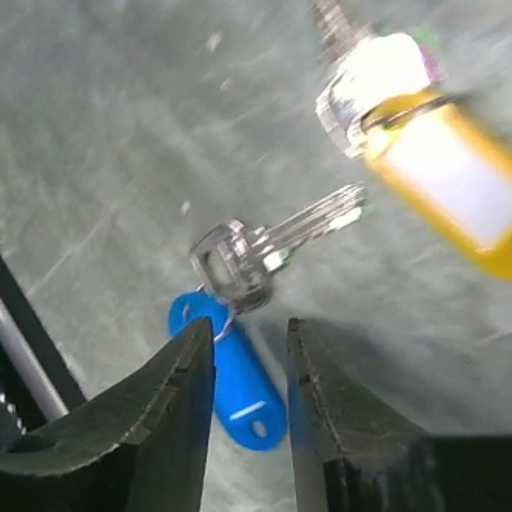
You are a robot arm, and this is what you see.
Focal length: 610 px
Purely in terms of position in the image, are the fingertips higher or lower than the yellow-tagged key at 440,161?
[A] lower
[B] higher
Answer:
A
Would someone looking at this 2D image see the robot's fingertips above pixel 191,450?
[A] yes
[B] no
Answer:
A
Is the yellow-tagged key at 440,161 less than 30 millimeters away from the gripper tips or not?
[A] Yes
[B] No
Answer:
B
